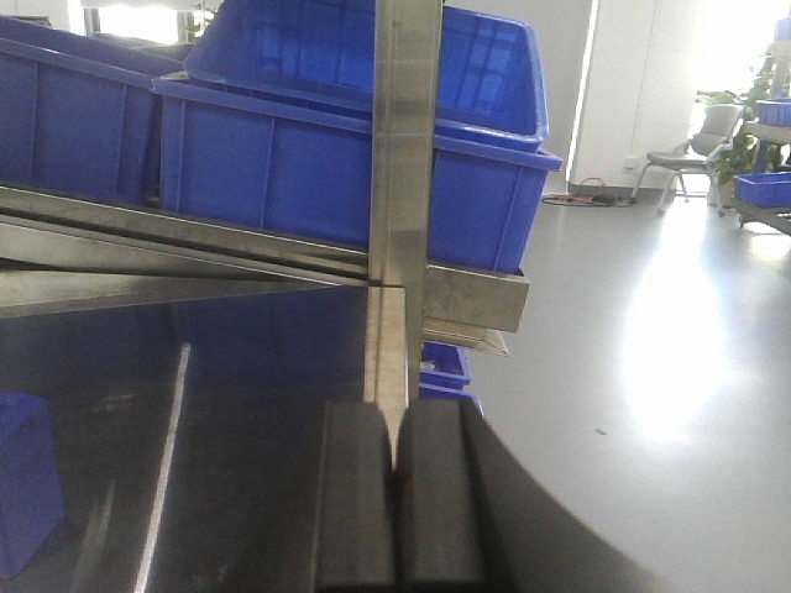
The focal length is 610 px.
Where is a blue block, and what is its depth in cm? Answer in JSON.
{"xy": [26, 477], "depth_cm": 29.9}
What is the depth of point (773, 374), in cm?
228.4
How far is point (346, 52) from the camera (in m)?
0.937
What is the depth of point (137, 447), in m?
0.383
